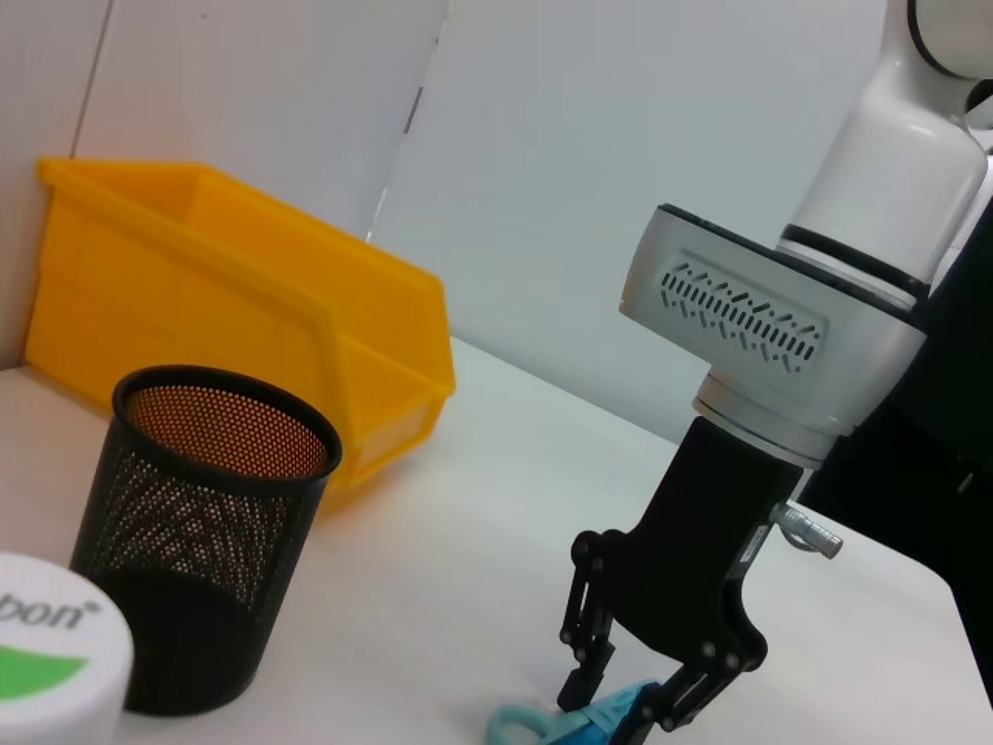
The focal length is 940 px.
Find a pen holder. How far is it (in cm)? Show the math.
Location: (200, 537)
Edges: (153, 714), (240, 374)
Size in pixels = √((240 − 153)² + (714 − 374)²) = 351 px
Actual size ≈ 12.9 cm
Distance from the camera = focal length × actual size ÷ size in pixels = 940 × 12.9 ÷ 351 = 34.5 cm
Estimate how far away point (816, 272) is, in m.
0.32
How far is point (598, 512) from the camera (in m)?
0.65
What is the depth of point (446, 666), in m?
0.43
